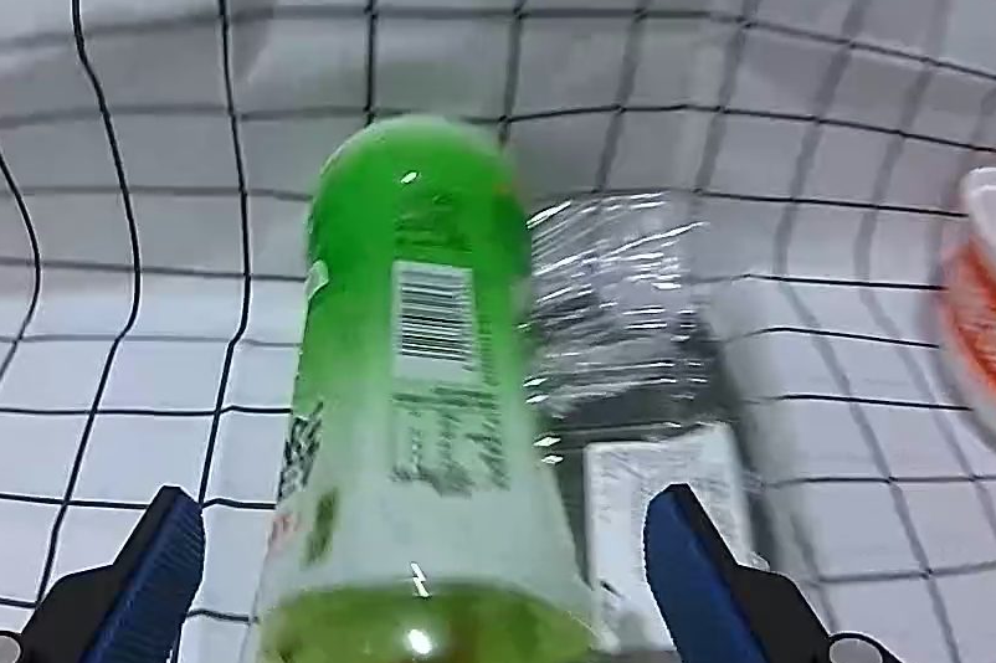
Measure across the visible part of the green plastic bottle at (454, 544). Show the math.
Physical size ≈ 5.6 cm
Edge pixels: (271, 538), (576, 549)
Size in the image = √((576 - 271)² + (549 - 538)²) = 305 px
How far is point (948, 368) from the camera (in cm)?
27.8
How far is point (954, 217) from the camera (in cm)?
31.2
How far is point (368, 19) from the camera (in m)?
0.23
